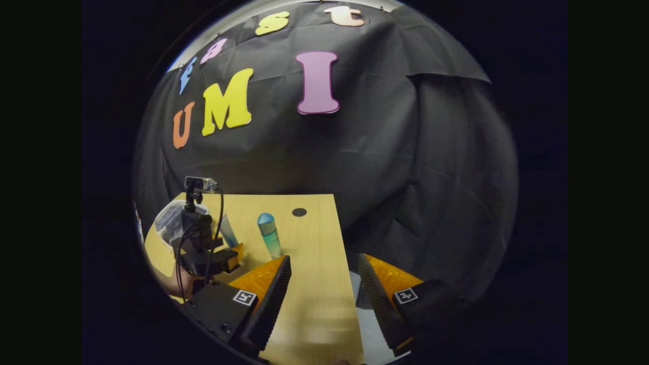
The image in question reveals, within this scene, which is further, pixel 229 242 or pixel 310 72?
pixel 310 72

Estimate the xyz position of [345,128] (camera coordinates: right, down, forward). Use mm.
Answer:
(73, -266, 615)

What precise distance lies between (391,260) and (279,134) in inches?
42.10

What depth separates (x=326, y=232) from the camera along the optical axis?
48.7 cm

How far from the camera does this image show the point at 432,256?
2.022 ft

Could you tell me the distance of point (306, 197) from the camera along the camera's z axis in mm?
707

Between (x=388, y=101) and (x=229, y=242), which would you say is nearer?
(x=229, y=242)

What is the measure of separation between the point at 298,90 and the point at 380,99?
13.68 inches

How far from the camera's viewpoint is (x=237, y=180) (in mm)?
706

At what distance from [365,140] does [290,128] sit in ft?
1.052

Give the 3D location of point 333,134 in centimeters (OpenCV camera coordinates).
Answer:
(2.7, -23.4, 62.3)

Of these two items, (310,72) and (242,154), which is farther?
(242,154)

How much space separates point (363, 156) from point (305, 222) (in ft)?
1.312

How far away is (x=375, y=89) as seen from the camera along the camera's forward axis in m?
0.549

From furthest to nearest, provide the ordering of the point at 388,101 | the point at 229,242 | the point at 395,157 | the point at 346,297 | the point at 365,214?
the point at 365,214
the point at 395,157
the point at 388,101
the point at 229,242
the point at 346,297

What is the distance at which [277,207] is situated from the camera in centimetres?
63.4

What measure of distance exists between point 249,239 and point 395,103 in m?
0.849

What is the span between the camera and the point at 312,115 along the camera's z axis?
0.577m

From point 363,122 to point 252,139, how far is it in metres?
0.488

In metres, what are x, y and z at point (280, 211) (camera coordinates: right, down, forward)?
(-0.185, 0.119, 0.606)

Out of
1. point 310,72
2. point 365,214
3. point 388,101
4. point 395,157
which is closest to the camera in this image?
point 310,72

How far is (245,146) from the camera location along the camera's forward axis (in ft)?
2.066

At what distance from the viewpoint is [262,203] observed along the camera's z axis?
2.158 feet
